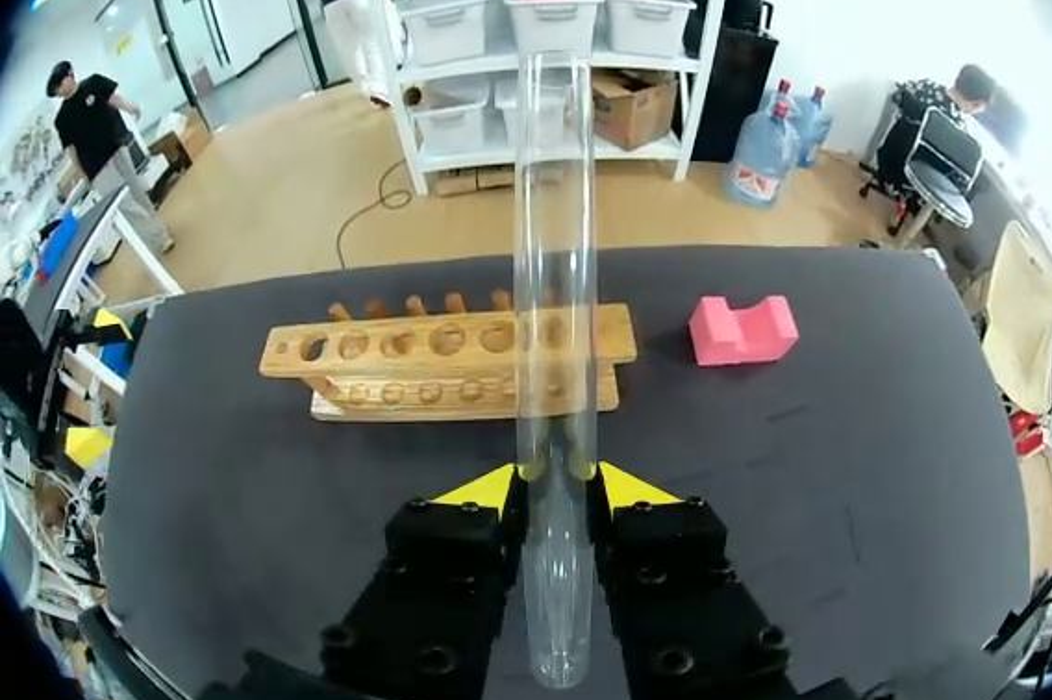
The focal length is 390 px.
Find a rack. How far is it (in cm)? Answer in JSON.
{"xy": [495, 154], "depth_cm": 144.0}
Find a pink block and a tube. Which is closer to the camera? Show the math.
Pink block: at (760, 334), depth ≈ 29.1 cm
Tube: at (552, 158), depth ≈ 10.1 cm
Comparison: 10.1 < 29.1
Closer to the camera: tube
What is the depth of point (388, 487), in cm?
24.3
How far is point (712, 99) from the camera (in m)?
1.416
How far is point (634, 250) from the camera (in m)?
0.366
